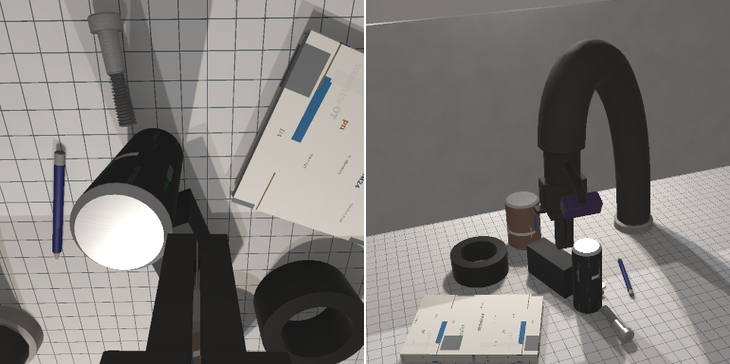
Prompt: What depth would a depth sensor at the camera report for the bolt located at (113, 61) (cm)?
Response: 21.7 centimetres

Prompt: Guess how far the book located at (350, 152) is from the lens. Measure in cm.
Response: 23.7 centimetres

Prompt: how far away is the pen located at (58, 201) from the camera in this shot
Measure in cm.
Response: 28.1 centimetres

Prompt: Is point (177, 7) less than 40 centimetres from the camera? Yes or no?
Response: yes

